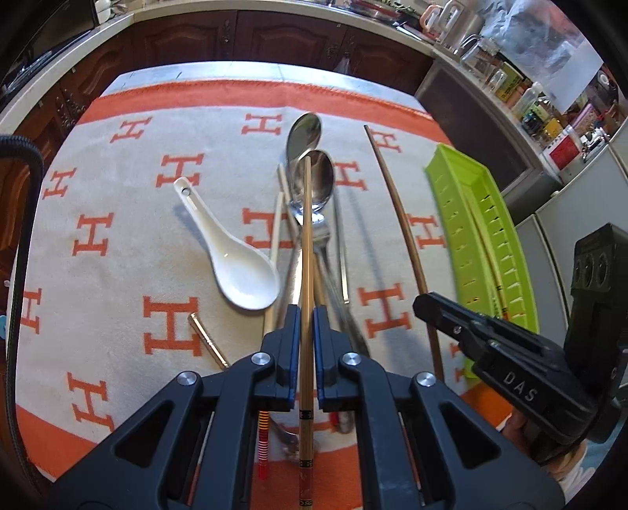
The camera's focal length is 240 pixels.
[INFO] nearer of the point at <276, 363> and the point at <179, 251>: The point at <276, 363>
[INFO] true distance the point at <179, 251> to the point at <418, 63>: 106.6 centimeters
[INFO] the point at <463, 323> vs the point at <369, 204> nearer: The point at <463, 323>
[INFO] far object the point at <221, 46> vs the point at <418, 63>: The point at <418, 63>
